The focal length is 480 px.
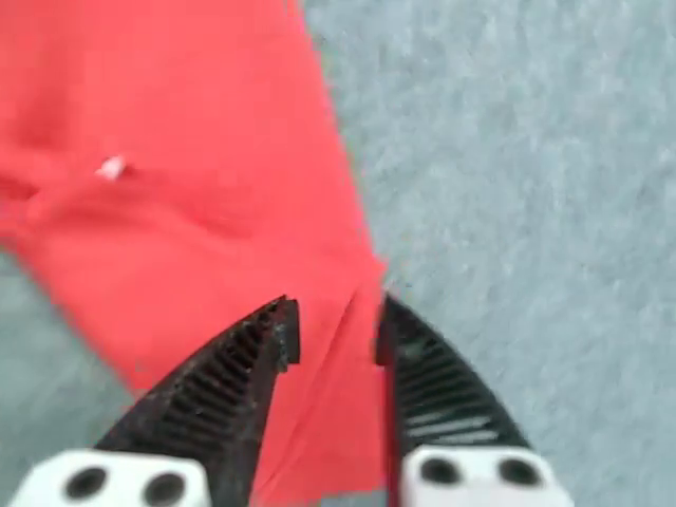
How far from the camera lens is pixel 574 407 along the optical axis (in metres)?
0.283

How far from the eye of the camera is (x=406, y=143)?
0.697 feet

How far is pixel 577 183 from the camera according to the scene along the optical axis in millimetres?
245

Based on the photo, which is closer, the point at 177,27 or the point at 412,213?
the point at 177,27

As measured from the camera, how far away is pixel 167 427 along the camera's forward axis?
8.6 centimetres

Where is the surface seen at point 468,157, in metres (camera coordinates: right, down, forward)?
(0.063, -0.042, 0.223)

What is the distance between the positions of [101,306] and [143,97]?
3.25 inches

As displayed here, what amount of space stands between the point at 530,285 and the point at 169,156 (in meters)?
0.187

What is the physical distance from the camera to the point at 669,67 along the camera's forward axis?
24.6 cm

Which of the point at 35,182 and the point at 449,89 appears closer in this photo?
the point at 35,182

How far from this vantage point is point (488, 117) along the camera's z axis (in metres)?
0.222

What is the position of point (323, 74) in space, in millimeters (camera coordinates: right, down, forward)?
(-3, -70, 195)

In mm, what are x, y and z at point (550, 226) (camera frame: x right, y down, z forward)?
(112, -11, 247)

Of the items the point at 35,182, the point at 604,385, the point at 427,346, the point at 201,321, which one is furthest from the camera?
the point at 604,385

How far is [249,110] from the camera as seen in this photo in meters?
0.189

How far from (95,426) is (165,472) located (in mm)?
153

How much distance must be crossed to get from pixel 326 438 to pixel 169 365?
86 millimetres

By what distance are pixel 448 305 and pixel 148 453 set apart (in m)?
0.182

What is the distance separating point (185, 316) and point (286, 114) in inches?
3.67

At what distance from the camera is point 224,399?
0.311 feet

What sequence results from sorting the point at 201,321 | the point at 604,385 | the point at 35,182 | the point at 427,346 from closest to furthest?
the point at 427,346
the point at 35,182
the point at 201,321
the point at 604,385

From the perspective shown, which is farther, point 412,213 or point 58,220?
point 412,213

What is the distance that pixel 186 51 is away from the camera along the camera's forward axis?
178 mm
